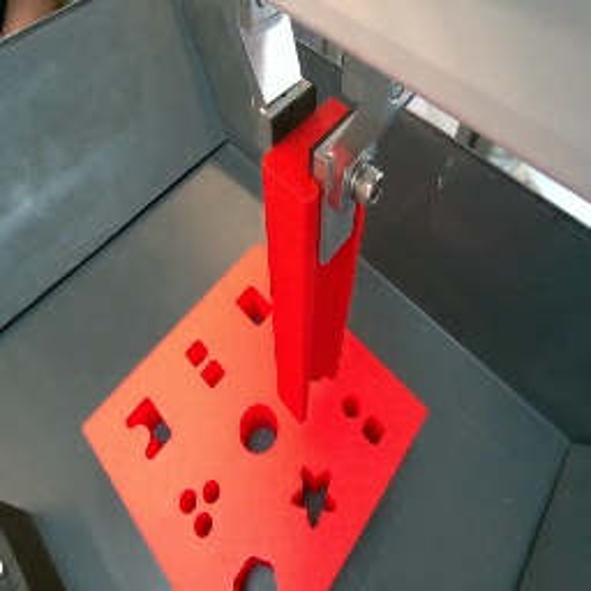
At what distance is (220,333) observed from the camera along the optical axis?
371 mm

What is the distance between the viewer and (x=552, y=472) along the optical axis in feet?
1.18

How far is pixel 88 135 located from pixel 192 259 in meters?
0.18

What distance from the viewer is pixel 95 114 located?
47.1cm

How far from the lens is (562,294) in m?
0.32

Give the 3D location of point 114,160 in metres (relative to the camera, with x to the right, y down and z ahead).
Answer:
(-0.236, -0.137, 0.483)

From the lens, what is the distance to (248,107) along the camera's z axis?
1.683 feet

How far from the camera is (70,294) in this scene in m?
0.45

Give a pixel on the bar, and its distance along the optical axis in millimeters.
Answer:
[308,278], 148 millimeters

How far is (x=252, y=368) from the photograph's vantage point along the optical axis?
0.35 meters

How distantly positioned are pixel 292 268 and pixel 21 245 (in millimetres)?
434

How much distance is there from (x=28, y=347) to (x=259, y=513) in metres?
0.32

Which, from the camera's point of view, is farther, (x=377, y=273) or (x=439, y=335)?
(x=377, y=273)

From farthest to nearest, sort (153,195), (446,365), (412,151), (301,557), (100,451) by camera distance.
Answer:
(153,195), (446,365), (412,151), (100,451), (301,557)

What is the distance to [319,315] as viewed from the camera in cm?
18.6

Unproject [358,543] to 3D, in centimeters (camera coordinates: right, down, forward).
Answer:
(6.5, 17.3, 33.3)

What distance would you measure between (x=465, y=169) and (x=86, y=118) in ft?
1.50

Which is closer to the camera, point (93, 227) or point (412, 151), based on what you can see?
point (412, 151)
